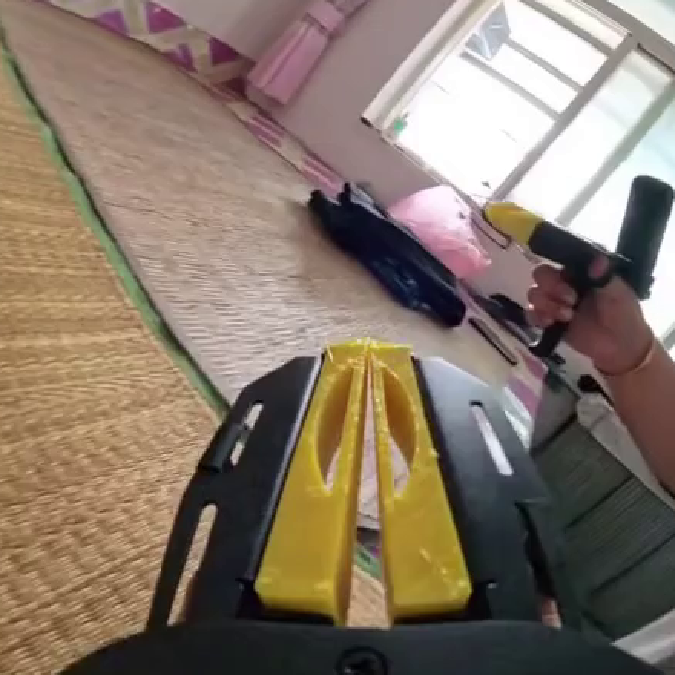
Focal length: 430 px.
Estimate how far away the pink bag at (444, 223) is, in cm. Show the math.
Actual size ≈ 43.1 cm
Edges: (411, 193), (489, 263)
Apparent size = sqrt((489 - 411)^2 + (263 - 193)^2) = 105 px
Depth = focal length * actual size / apparent size = 430 * 43.1 / 105 = 176.5 cm
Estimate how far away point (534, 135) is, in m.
2.256
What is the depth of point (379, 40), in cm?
229.7
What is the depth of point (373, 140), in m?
2.413
